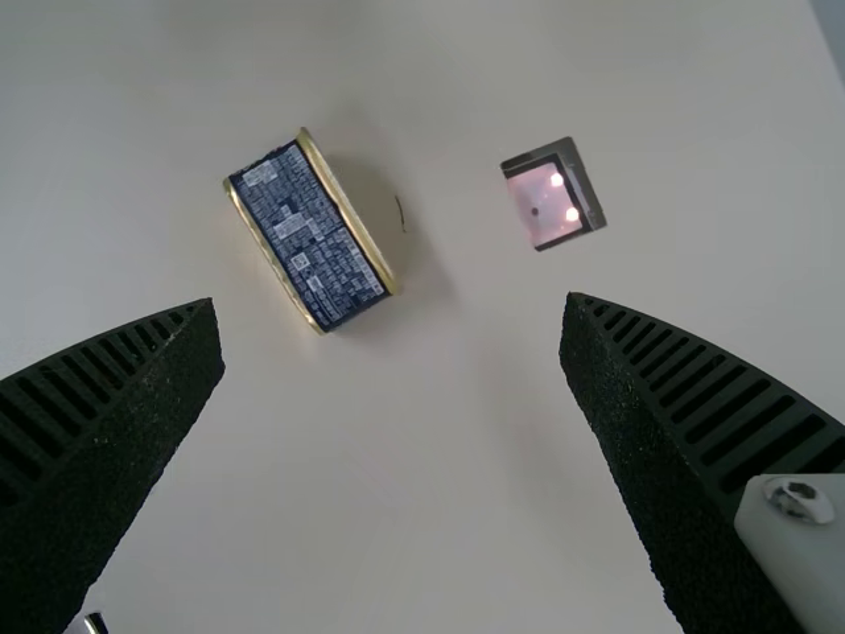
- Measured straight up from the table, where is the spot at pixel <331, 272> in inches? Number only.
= 2.1
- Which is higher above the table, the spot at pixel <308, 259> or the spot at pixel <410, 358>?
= spot at pixel <308, 259>
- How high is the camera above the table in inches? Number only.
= 12.4
